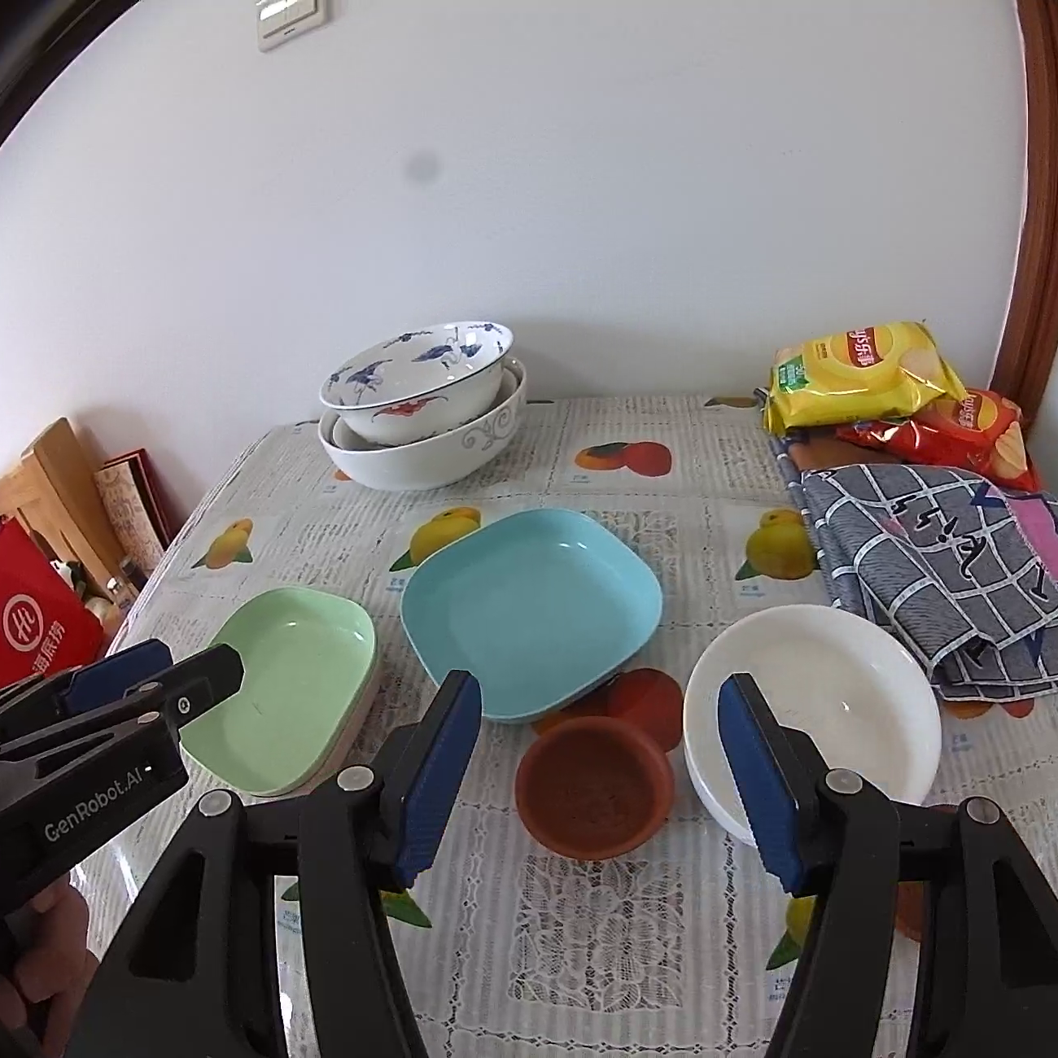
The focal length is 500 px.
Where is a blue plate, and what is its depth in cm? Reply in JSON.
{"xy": [538, 604], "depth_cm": 31.8}
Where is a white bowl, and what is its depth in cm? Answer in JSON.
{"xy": [832, 674], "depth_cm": 23.2}
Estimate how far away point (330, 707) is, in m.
0.263
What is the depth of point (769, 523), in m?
0.354
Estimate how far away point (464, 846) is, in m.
0.215
